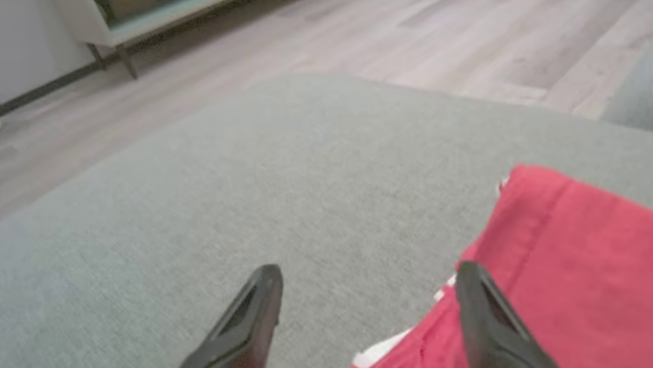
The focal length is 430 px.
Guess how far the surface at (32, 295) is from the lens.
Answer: About 11 inches.
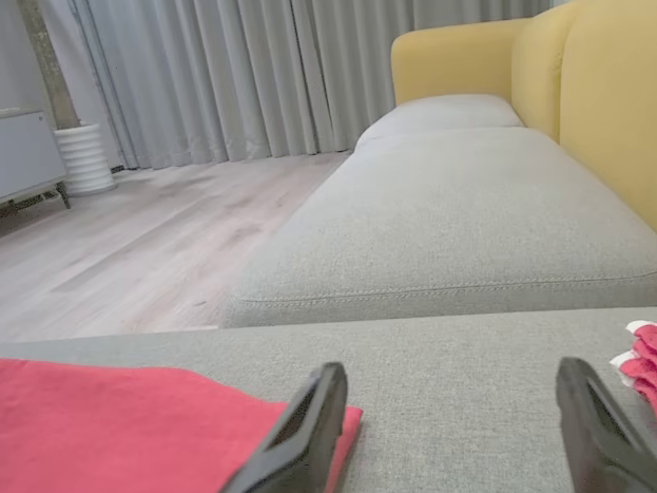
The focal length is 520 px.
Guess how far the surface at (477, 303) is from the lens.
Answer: About 21 inches.
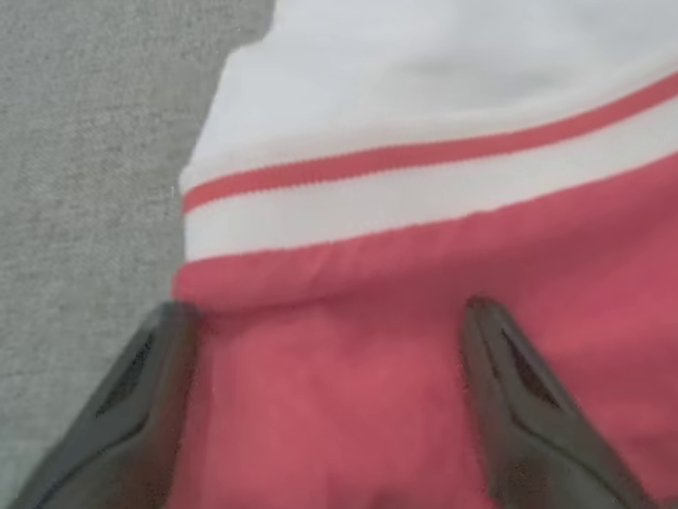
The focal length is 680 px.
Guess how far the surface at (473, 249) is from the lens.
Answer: About 4 inches.
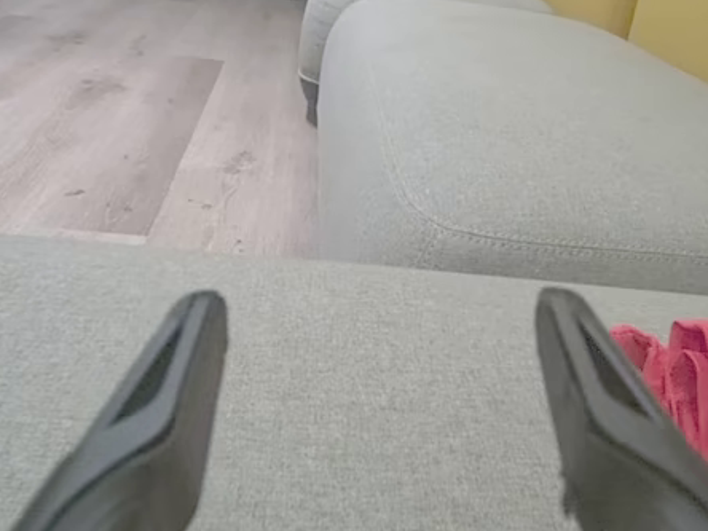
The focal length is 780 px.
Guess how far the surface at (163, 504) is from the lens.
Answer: About 3 inches.
